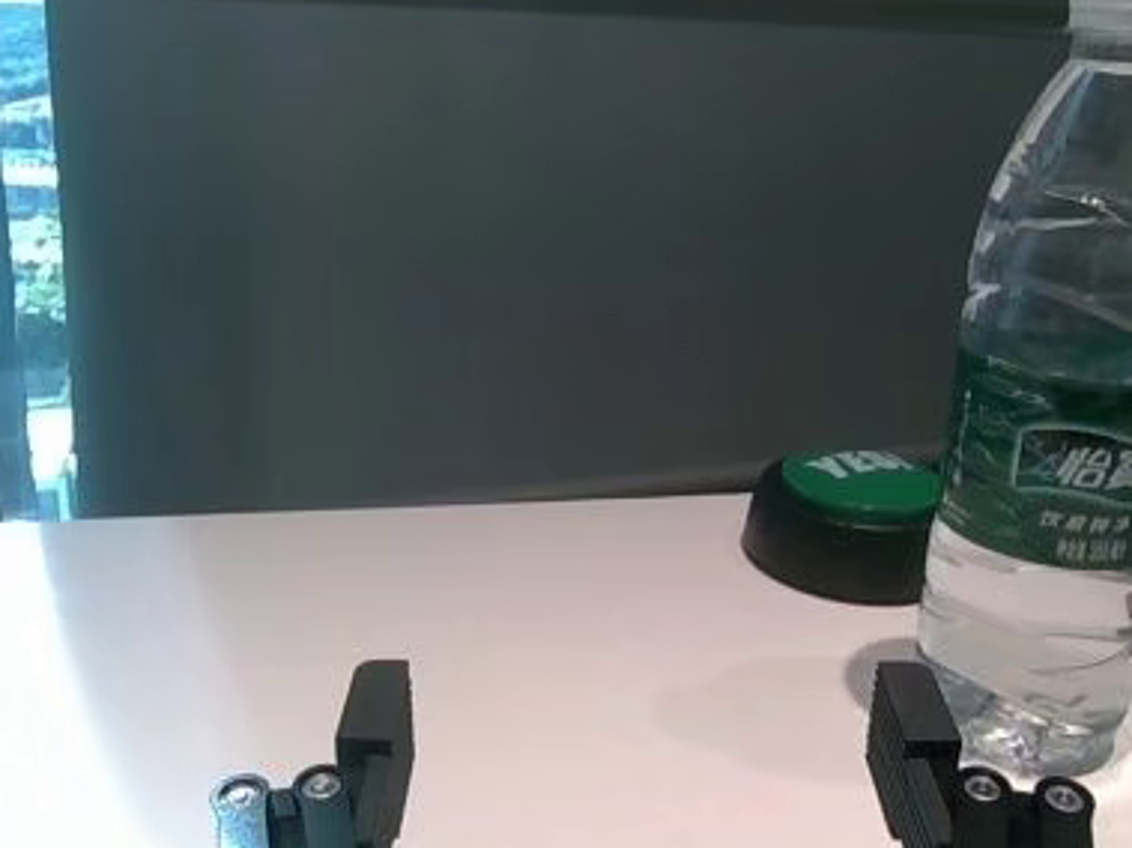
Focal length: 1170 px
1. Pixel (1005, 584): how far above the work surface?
It's 6.0 cm up.
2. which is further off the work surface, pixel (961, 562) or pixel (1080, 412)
Pixel (1080, 412) is higher.
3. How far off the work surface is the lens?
The camera is at 20.3 cm.
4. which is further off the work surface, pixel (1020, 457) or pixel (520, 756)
Pixel (1020, 457) is higher.
